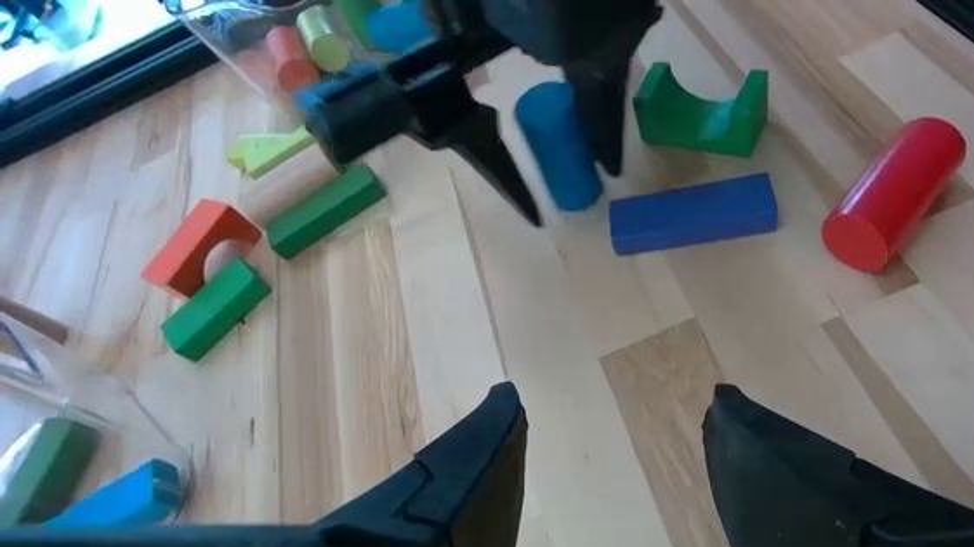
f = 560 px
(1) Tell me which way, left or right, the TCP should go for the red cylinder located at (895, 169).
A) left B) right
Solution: B)
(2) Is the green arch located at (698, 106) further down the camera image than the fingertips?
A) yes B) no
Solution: B)
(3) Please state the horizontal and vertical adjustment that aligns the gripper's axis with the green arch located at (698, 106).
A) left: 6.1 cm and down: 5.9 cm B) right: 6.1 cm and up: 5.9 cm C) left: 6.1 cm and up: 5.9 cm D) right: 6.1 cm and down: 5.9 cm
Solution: B)
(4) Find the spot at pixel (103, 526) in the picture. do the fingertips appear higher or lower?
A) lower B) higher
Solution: B)
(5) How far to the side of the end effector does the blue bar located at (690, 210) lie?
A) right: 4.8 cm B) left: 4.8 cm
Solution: A)
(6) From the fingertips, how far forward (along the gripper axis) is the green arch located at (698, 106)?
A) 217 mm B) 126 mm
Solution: A)
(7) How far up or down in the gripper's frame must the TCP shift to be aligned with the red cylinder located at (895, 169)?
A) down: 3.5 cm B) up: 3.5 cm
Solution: B)
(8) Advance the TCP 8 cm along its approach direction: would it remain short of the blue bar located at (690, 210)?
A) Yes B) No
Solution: A)
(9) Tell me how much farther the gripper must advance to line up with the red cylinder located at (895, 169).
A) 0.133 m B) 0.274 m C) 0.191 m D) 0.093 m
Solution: A)
